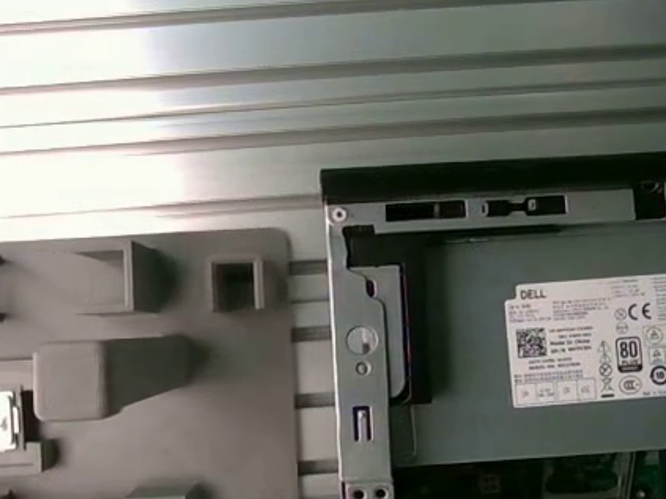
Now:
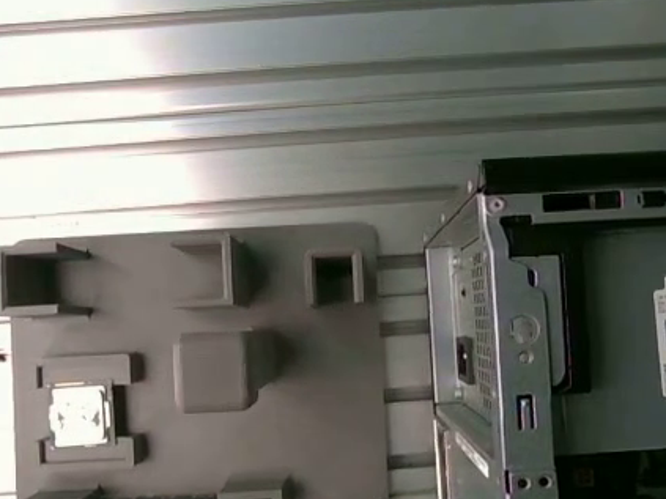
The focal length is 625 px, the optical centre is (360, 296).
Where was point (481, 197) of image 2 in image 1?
[325, 207]
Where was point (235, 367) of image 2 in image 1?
[92, 376]
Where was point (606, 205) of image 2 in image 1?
[451, 214]
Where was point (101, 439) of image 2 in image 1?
[9, 445]
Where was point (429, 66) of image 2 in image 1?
[343, 72]
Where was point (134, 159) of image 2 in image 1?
[49, 165]
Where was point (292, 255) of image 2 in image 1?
[196, 261]
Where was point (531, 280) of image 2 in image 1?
[370, 291]
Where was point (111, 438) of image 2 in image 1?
[19, 444]
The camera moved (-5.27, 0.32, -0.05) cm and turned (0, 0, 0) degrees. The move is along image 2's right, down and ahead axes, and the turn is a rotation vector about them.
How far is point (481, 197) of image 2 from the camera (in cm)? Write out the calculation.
Same point in image 1: (325, 207)
Lens distortion: small
With the camera's turn undone = (325, 207) rotated by (0, 0, 0) degrees = (325, 207)
Parallax in x = 325 - 481 = -156 px
Pixels from centre = 325 - 360 = -35 px
Depth = (focal length * move right - pixels from centre * move ahead) / parallax = (625 * (-5.27) - (-35) * (-0.05)) / (-156) = (-3293.75 - 1.75) / (-156) = -3295.5 / (-156) = 21.1 cm
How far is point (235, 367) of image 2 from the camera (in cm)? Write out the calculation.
Same point in image 1: (92, 376)
Lens distortion: small
With the camera's turn undone = (92, 376) rotated by (0, 0, 0) degrees = (92, 376)
Parallax in x = 92 - 235 = -143 px
Pixels from centre = 92 - 360 = -268 px
Depth = (focal length * move right - pixels from centre * move ahead) / parallax = (625 * (-5.27) - (-268) * (-0.05)) / (-143) = (-3293.75 - 13.4) / (-143) = -3307.15 / (-143) = 23.1 cm
